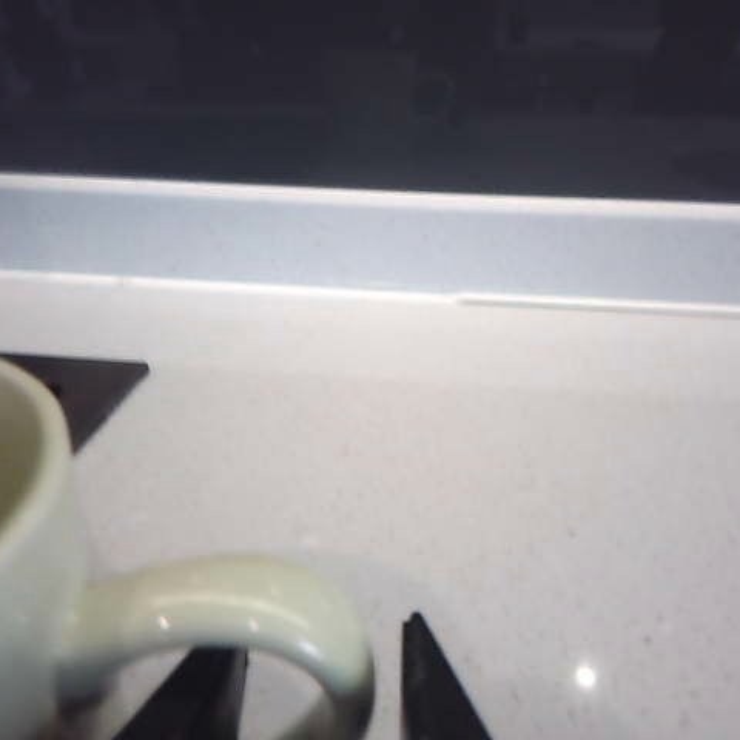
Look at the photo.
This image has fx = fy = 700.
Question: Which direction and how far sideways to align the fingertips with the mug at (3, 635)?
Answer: left by 0.032 metres

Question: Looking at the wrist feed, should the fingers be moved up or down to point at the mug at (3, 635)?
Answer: up

